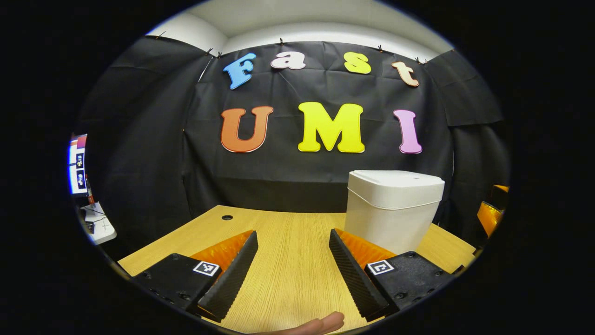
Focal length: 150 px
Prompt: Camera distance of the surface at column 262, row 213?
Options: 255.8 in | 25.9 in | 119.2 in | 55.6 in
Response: 25.9 in

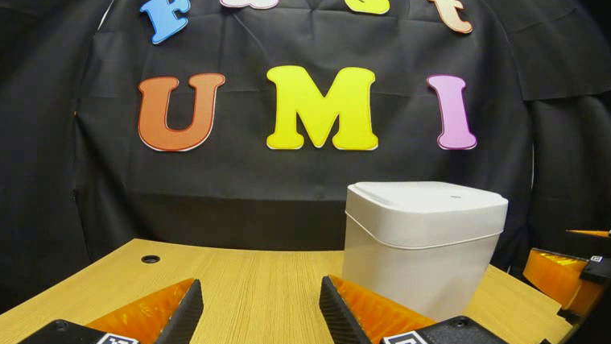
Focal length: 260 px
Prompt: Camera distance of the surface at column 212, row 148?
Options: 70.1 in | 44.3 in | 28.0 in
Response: 28.0 in

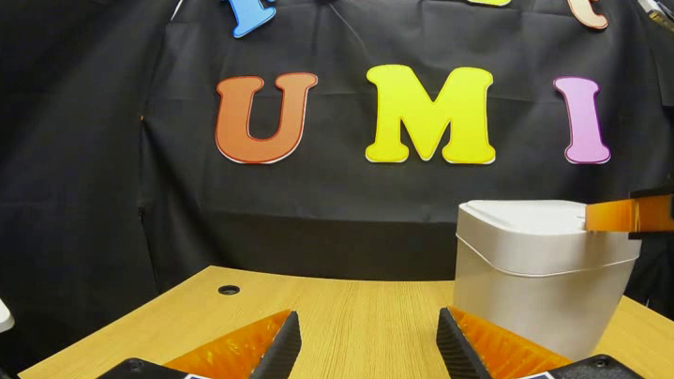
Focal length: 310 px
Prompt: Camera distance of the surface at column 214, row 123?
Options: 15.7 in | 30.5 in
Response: 30.5 in

